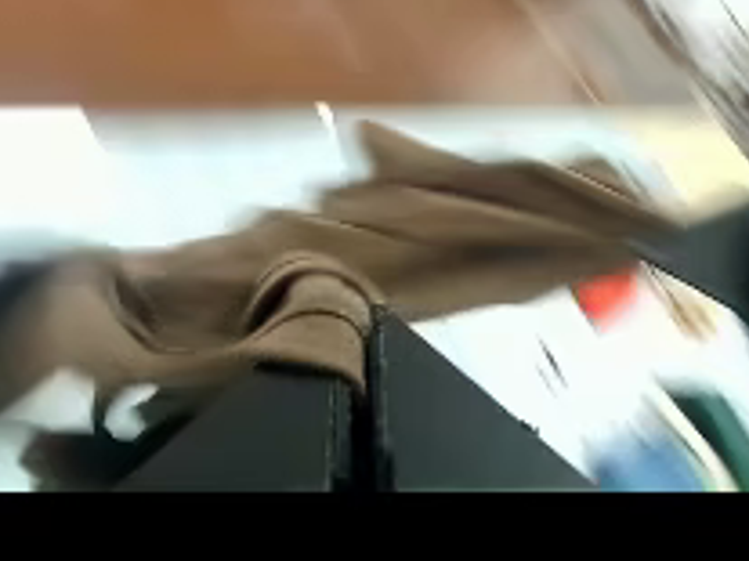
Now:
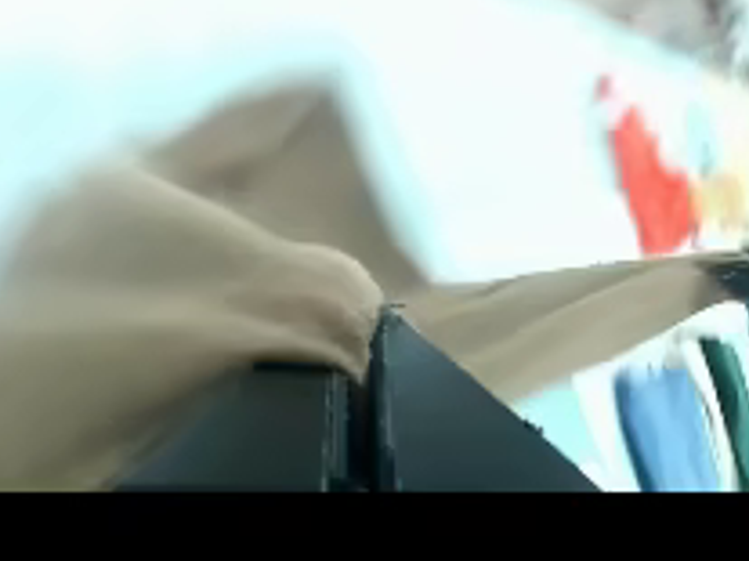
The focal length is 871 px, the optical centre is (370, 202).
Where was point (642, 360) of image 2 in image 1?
[604, 424]
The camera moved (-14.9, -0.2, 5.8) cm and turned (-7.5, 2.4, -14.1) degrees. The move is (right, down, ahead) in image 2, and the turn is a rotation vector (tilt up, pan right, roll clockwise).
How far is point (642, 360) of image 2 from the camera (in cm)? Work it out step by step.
Same point in image 1: (604, 424)
Lens distortion: small
With the camera's turn undone = (604, 424) rotated by (7.5, -2.4, 14.1) degrees = (515, 349)
Shift in x = 515 - 642 = -127 px
Pixels from centre = 515 - 370 = 145 px
Depth = (focal length * move right - pixels from centre * move ahead) / shift = (871 * (-14.9) - 145 * 5.8) / (-127) = (-12977.9 - 841) / (-127) = -13818.9 / (-127) = 108.8 cm
